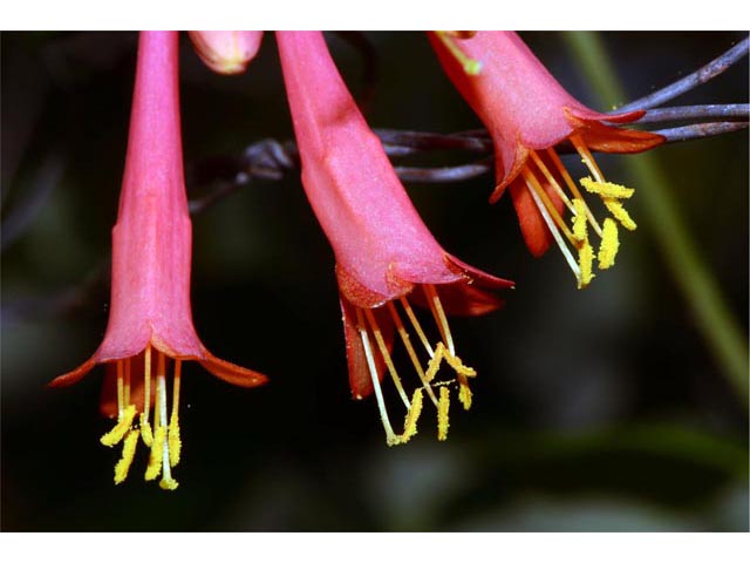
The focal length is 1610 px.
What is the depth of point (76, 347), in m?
0.188
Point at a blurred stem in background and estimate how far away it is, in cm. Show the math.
Location: (672, 229)
Endpoints: (580, 32), (745, 401)
Size in the image = sqrt((745 - 580)^2 + (401 - 32)^2) = 404 px
Actual size ≈ 4.4 cm
Depth = focal length * actual size / size in the image = 1610 * 4.4 / 404 = 17.5 cm
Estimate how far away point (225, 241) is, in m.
0.202
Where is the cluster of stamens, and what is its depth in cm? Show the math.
Location: (421, 372)
Endpoints: (399, 299), (438, 439)
Size in the image = sqrt((438 - 399)^2 + (439 - 299)^2) = 145 px
Actual size ≈ 1.1 cm
Depth = focal length * actual size / size in the image = 1610 * 1.1 / 145 = 12.2 cm
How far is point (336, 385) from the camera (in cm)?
19.6
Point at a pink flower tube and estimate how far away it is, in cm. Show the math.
Location: (152, 275)
Endpoints: (149, 479), (156, 32)
Size in the image = sqrt((156 - 149)^2 + (479 - 32)^2) = 447 px
Actual size ≈ 3.4 cm
Depth = focal length * actual size / size in the image = 1610 * 3.4 / 447 = 12.2 cm
